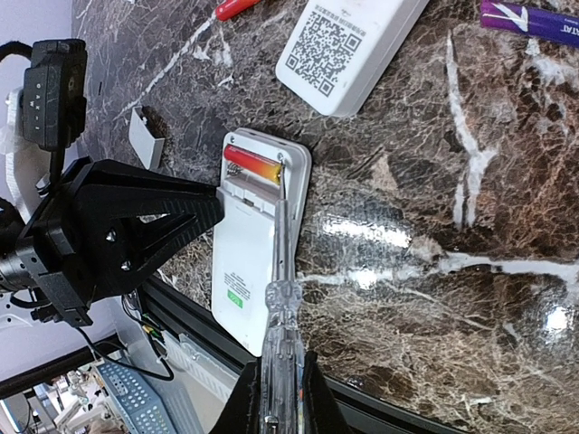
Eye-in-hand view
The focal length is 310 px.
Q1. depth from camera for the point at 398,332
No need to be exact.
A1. The estimated depth of the point at 398,332 from the camera is 13 cm.

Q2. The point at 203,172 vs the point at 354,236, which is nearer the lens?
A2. Of the point at 203,172 and the point at 354,236, the shallower in depth is the point at 354,236.

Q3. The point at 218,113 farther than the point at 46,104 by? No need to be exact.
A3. Along the optical axis, the point at 218,113 is offset behind the point at 46,104 by 8 cm.

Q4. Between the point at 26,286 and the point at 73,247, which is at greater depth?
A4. Looking at the point at 26,286 and the point at 73,247, the one further back is the point at 26,286.

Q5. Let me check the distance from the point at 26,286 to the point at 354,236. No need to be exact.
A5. Straight-line distance, the point at 26,286 to the point at 354,236: 20 cm.

